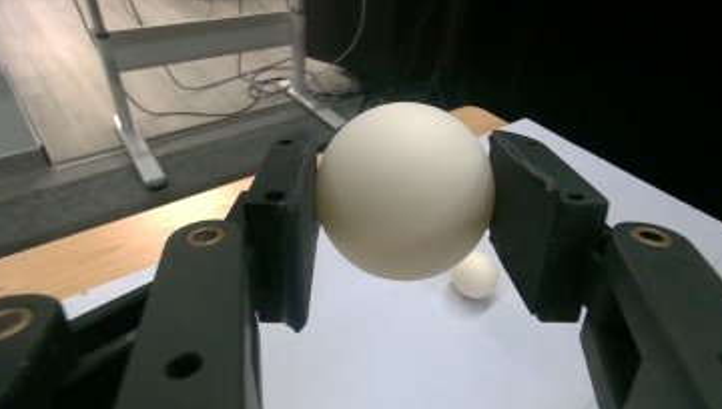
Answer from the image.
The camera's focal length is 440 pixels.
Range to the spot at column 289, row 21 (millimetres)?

1908mm

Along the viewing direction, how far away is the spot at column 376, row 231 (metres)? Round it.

0.10m

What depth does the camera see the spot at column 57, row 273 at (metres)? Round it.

0.39m

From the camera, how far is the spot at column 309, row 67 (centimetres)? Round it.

246cm

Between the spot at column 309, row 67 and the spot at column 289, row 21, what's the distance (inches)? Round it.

22in

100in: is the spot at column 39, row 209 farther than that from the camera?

no

